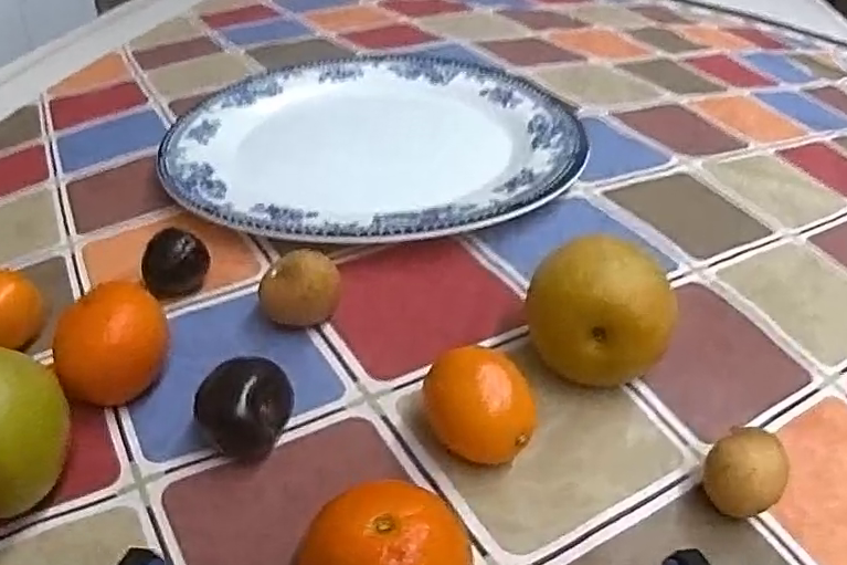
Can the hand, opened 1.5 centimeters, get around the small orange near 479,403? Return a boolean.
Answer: false
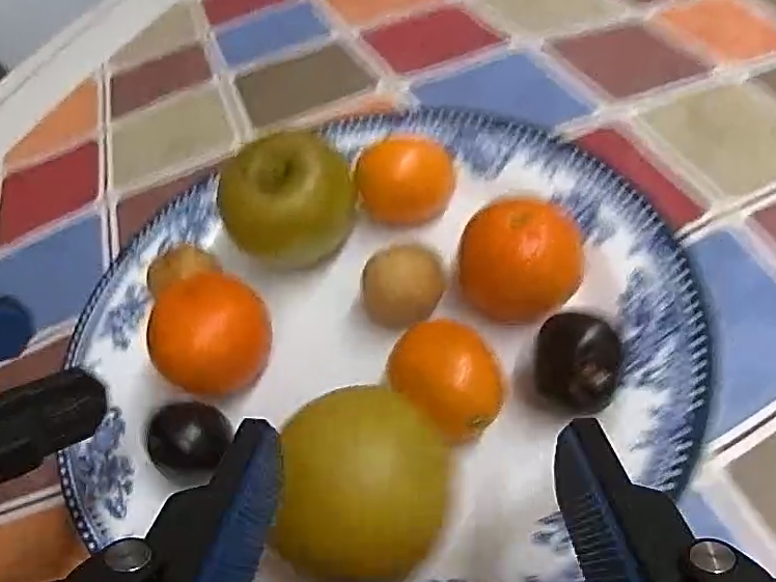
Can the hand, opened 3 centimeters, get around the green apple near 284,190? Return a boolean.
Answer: false
